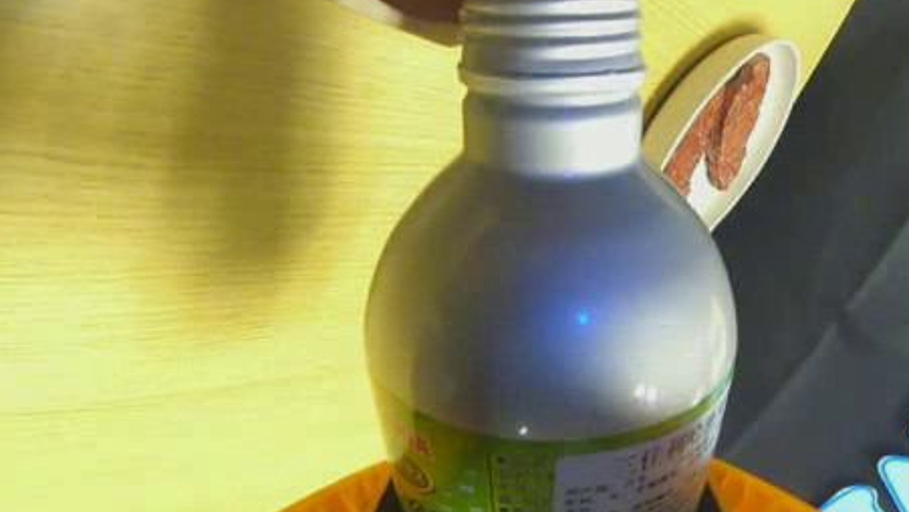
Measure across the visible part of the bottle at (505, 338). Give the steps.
Real size: about 5.7 cm
Endpoints: (370, 368), (730, 289)
Size in pixels = sqrt((730 - 370)^2 + (368 - 289)^2) = 369 px
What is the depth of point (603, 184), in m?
0.093
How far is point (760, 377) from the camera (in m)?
0.717
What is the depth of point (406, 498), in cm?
11.0
